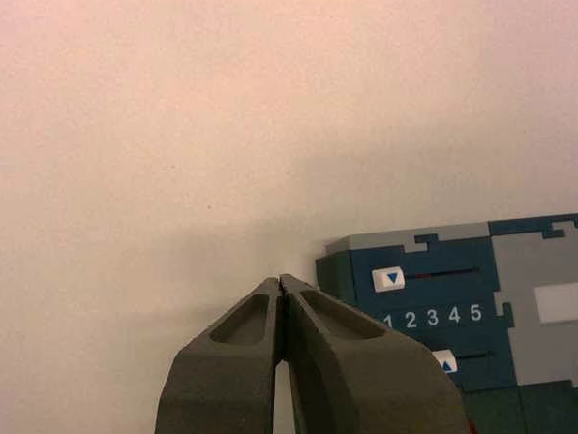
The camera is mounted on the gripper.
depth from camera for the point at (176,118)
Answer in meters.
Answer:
roughly 0.390 m
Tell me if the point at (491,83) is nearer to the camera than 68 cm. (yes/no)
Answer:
yes
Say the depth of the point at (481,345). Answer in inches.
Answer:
roughly 11.5 in
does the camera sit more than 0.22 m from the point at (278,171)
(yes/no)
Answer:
yes
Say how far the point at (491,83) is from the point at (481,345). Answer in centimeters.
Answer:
roughly 26.9 cm
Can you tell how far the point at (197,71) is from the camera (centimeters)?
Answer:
roughly 40.2 cm
